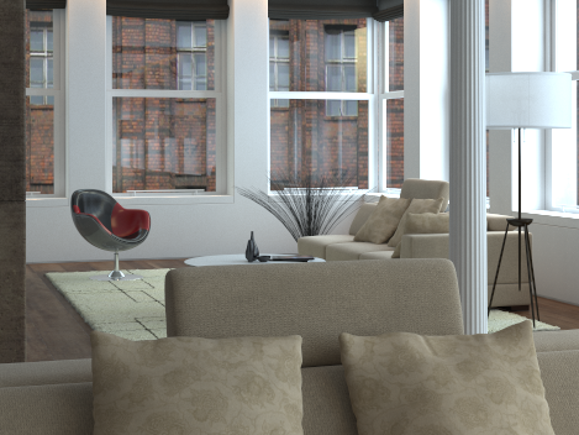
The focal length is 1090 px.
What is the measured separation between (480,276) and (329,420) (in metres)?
2.68

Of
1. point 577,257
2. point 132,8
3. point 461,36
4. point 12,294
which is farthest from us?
point 132,8

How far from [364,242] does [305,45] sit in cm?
389

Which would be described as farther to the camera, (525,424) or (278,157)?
(278,157)

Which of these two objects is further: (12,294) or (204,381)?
(12,294)

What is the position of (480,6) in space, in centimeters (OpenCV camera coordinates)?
(91, -100, 517)

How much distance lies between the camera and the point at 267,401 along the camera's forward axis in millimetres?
2527

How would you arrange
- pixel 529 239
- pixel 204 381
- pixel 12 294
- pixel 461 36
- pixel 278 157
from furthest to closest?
pixel 278 157
pixel 529 239
pixel 461 36
pixel 12 294
pixel 204 381

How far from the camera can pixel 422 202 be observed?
9058 mm

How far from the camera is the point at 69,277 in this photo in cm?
1019

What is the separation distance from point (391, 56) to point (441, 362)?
33.7 feet

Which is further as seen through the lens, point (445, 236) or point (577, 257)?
point (577, 257)

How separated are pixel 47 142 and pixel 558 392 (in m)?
9.61

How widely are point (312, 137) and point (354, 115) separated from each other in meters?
0.59

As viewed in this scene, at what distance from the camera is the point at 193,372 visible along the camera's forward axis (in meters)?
2.51

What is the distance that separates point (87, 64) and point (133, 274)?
2.61m

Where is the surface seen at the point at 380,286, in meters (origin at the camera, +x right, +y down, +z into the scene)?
(0.24, 0.18, 2.87)

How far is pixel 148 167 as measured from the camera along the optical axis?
12.2m

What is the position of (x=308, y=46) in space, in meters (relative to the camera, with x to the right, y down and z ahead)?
(0.22, -2.00, 12.73)

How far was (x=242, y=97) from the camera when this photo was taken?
12.1 m

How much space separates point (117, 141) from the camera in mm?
12072

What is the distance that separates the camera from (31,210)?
11.5 meters

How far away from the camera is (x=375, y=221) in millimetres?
9548
